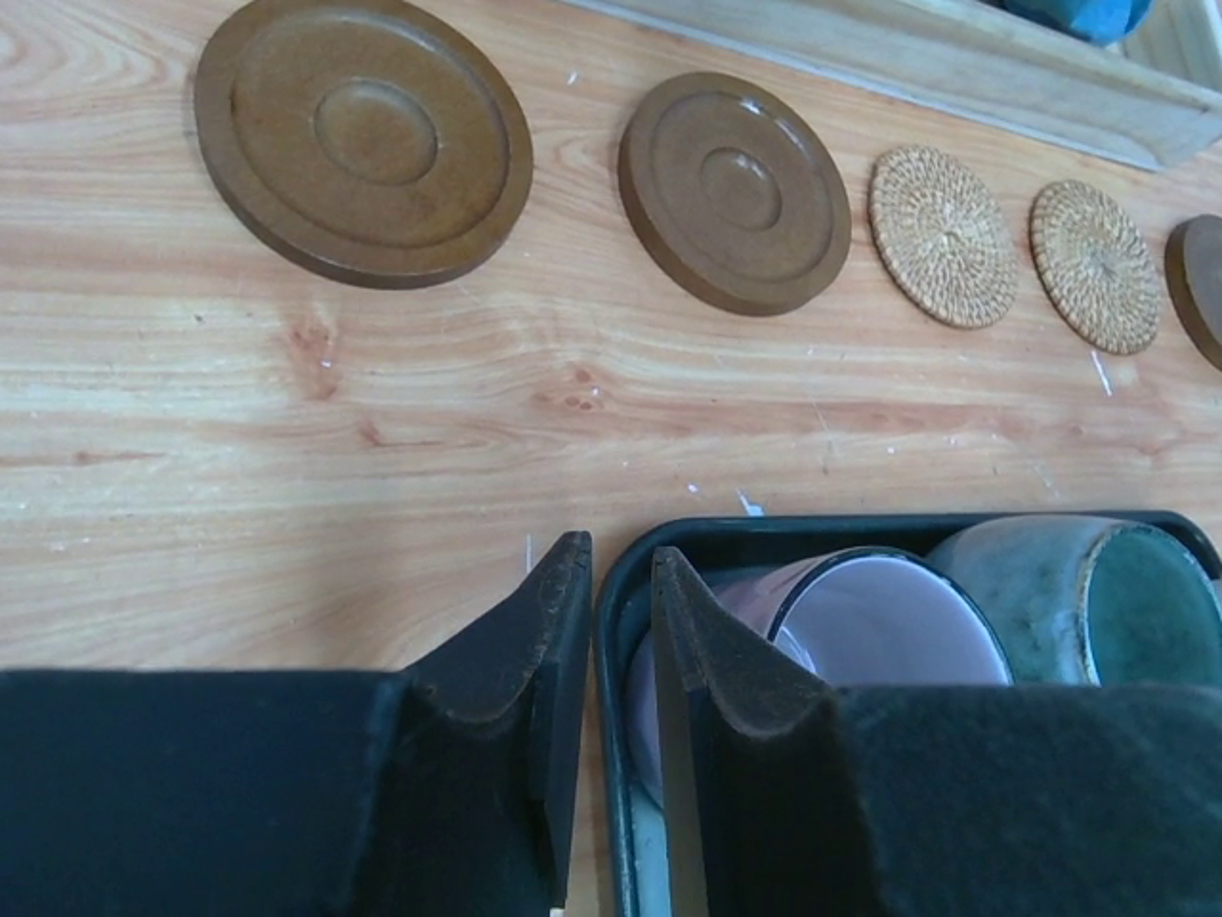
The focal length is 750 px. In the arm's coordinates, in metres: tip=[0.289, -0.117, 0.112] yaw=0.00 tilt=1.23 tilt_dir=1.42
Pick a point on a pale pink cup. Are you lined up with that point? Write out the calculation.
Pale pink cup: at (863, 616)
Going straight down, the gripper lands at: (492, 613)
Gap right in the picture ≈ 0.099 m
Gap up in the picture ≈ 0.000 m
Picture right, in the arm's axes = (cos(yaw), sin(yaw)) = (cos(0.00), sin(0.00)) = (1.000, 0.000)
Picture up, in the arm's axes = (-sin(yaw), cos(yaw)) = (0.000, 1.000)
Move = gap right × picture right + gap up × picture up = 0.099 × (1.000, 0.000) + 0.000 × (0.000, 1.000) = (0.099, 0.000) m
Target = tip + move = (0.289, -0.117) + (0.099, 0.000) = (0.388, -0.117) m
Length of the move = √(0.099² + 0.000²) = 0.099 m
Lined up (within 0.02 m)? 0.099 ≥ 0.02, so no
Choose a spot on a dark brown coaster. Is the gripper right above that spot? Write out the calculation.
Dark brown coaster: at (367, 142)
Going straight down, the gripper lands at: (492, 613)
Gap right in the picture ≈ -0.060 m
Gap up in the picture ≈ 0.152 m
Picture right, in the arm's axes = (cos(yaw), sin(yaw)) = (cos(0.00), sin(0.00)) = (1.000, 0.000)
Picture up, in the arm's axes = (-sin(yaw), cos(yaw)) = (0.000, 1.000)
Move = gap right × picture right + gap up × picture up = -0.060 × (1.000, 0.000) + 0.152 × (0.000, 1.000) = (-0.060, 0.152) m
Target = tip + move = (0.289, -0.117) + (-0.060, 0.152) = (0.229, 0.035) m
Length of the move = √((-0.060)² + 0.152²) = 0.163 m
Lined up (within 0.02 m)? 0.163 ≥ 0.02, so no
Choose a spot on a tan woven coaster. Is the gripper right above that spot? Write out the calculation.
Tan woven coaster: at (944, 239)
Going straight down, the gripper lands at: (492, 613)
Gap right in the picture ≈ 0.208 m
Gap up in the picture ≈ 0.197 m
Picture right, in the arm's axes = (cos(yaw), sin(yaw)) = (cos(0.00), sin(0.00)) = (1.000, 0.000)
Picture up, in the arm's axes = (-sin(yaw), cos(yaw)) = (0.000, 1.000)
Move = gap right × picture right + gap up × picture up = 0.208 × (1.000, 0.000) + 0.197 × (0.000, 1.000) = (0.208, 0.197) m
Target = tip + move = (0.289, -0.117) + (0.208, 0.197) = (0.497, 0.080) m
Length of the move = √(0.208² + 0.197²) = 0.286 m
Lined up (within 0.02 m)? 0.286 ≥ 0.02, so no
